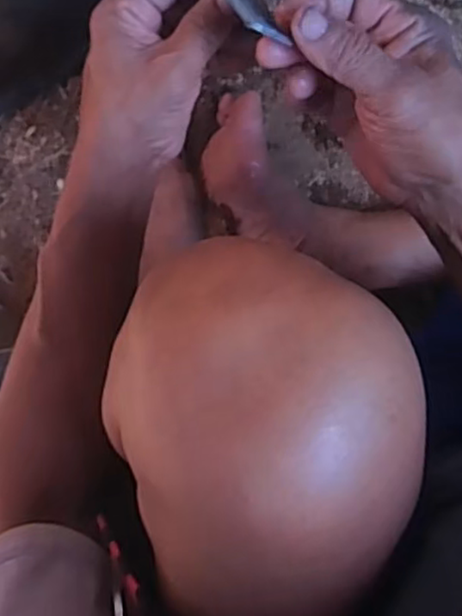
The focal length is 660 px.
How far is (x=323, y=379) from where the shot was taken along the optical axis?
0.747 ft

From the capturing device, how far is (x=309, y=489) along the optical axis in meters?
0.230

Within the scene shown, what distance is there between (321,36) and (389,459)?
0.186 m

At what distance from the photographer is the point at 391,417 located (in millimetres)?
238

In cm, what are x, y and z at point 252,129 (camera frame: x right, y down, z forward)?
(2.0, -16.3, 57.9)

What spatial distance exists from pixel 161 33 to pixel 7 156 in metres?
0.301

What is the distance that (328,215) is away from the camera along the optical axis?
2.035ft

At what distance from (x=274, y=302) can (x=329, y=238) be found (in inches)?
14.73

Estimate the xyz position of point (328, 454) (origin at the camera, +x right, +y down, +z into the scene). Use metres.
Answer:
(0.033, 0.046, 0.230)

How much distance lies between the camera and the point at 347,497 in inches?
9.25

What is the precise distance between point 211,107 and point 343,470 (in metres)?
0.451

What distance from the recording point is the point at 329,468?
0.231 metres

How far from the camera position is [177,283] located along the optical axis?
262mm

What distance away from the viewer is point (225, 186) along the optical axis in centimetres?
59.8

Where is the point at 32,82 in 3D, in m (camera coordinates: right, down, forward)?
(-0.184, -0.212, 0.603)

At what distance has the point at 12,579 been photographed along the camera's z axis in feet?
1.188
